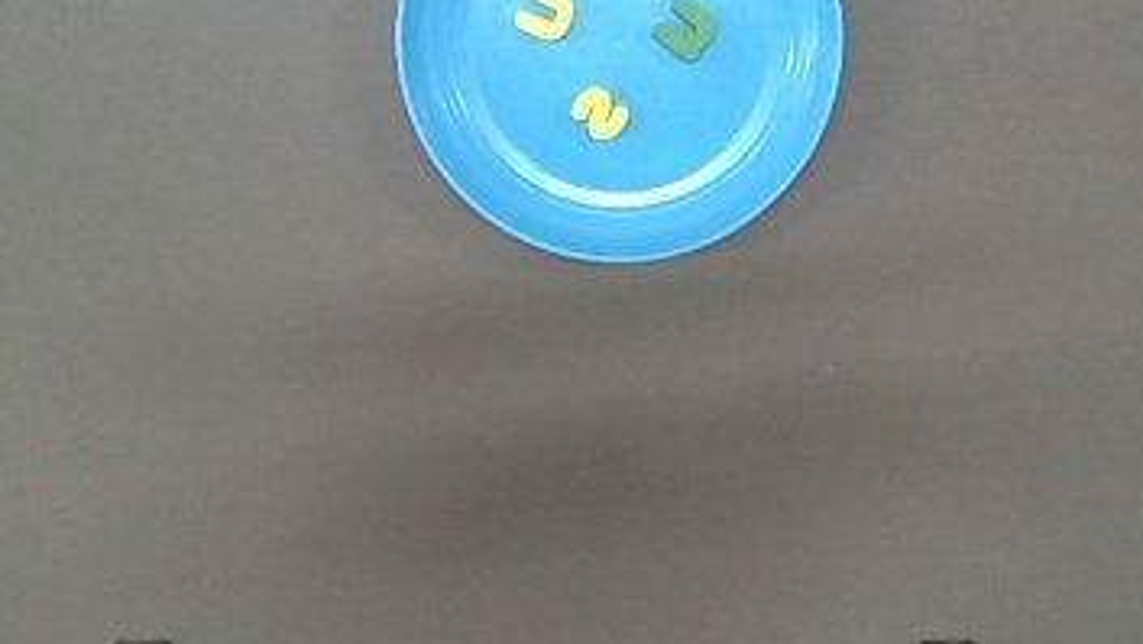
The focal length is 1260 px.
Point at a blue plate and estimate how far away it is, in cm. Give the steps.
Position in the image: (616, 1)
Opposite edges: (396, 38), (840, 38)
Size in the image = 840 − 396 = 444 px
True size ≈ 19.7 cm
Distance = focal length × true size / size in the image = 1260 × 19.7 / 444 = 55.9 cm
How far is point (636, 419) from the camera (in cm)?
60.8
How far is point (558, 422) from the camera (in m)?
0.61
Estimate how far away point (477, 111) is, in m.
0.57
